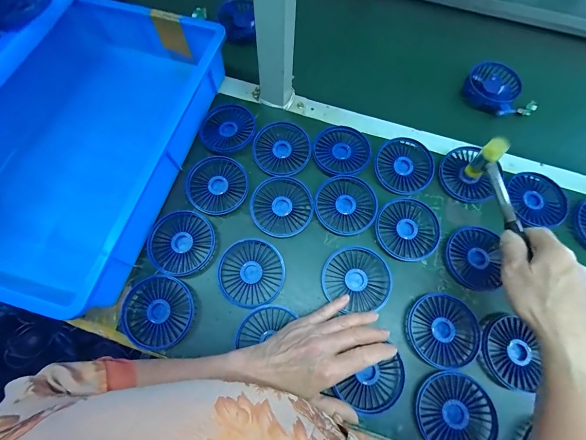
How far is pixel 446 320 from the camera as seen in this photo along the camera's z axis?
1.148 ft

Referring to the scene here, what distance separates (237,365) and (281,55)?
0.384 meters

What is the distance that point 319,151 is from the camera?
42.3 cm

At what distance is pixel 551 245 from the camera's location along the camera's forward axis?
0.280 metres

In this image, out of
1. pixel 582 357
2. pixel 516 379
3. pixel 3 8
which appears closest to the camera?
pixel 582 357

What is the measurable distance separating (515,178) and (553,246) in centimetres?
17.8

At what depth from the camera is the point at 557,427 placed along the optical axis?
22.1cm

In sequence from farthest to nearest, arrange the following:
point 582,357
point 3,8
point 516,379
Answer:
point 3,8 > point 516,379 > point 582,357

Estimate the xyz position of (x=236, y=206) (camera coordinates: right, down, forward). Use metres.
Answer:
(-0.081, -0.019, 0.395)

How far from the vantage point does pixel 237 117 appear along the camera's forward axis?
434 mm

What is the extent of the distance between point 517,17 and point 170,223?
96.8cm

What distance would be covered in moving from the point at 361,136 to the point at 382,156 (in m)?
0.052

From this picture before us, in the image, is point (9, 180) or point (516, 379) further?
point (9, 180)

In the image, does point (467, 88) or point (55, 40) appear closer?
point (55, 40)

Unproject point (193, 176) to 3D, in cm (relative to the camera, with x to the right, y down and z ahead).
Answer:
(-14.6, -6.3, 40.3)

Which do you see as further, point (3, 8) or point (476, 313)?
point (3, 8)

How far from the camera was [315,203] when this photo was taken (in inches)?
15.38

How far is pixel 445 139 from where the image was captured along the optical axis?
45.2 cm

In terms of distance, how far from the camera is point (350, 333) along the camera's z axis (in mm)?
308

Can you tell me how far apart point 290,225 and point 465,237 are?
0.246 metres

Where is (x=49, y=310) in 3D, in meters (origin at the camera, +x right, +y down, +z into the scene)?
(-0.245, 0.091, 0.277)

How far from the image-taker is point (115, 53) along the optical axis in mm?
476

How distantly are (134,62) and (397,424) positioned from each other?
694 mm
